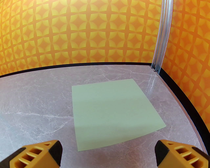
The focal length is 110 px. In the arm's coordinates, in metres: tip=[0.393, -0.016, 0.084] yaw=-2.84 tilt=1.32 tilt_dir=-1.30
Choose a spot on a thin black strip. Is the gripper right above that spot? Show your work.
Thin black strip: at (188, 105)
Where the gripper would land: (104, 161)
Offset right in the picture ≈ 0.263 m
Offset up in the picture ≈ 0.134 m
Picture right, in the arm's axes = (cos(yaw), sin(yaw)) = (cos(-2.84), sin(-2.84)) = (-0.955, -0.297)
Picture up, in the arm's axes = (-sin(yaw), cos(yaw)) = (0.297, -0.955)
Move = offset right * picture right + offset up * picture up = 0.263 * (-0.955, -0.297) + 0.134 * (0.297, -0.955) = (-0.211, -0.206) m
Goal = tip + move = (0.393, -0.016) + (-0.211, -0.206) = (0.182, -0.222) m
Length of the move = sqrt((-0.211)^2 + (-0.206)^2) = 0.295 m
Lined up (within 0.02 m)? 0.295 >= 0.02, so no
